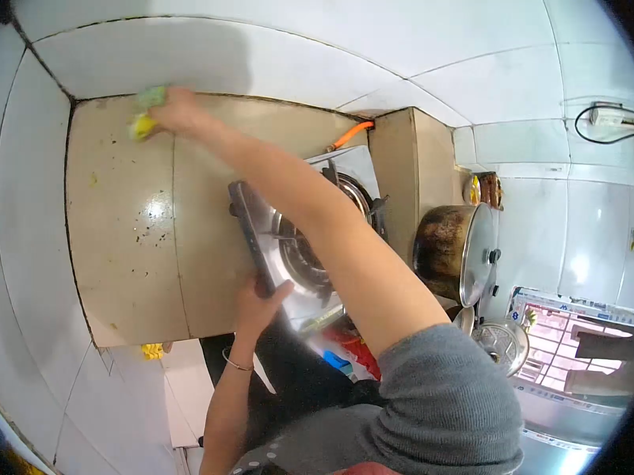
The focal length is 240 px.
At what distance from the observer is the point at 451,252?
1.379ft

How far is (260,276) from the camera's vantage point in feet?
1.359

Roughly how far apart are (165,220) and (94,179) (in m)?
0.171

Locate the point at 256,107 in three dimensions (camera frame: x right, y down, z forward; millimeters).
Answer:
(-122, -269, 439)

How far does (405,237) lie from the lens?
1.738ft

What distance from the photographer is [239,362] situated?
363mm

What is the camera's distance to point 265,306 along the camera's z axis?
1.301 ft

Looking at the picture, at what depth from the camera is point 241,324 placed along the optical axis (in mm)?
384

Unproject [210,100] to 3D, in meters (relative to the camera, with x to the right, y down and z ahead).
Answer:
(-0.210, -0.275, 0.397)

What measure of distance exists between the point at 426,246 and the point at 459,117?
0.399 meters

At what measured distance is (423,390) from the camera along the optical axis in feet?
0.441

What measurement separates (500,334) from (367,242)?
32.99 inches

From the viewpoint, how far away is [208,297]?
0.441m

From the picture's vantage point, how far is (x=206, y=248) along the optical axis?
431mm

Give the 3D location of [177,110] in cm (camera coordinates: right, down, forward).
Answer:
(-19.3, -17.8, 26.6)
